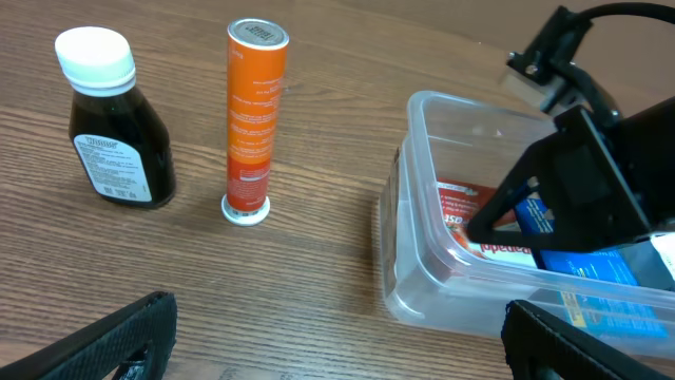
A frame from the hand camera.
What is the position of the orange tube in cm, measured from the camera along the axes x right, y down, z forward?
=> -3.6, -6.8, 15.2
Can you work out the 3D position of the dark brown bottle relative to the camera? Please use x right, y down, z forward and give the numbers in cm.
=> -11.7, -3.2, 18.1
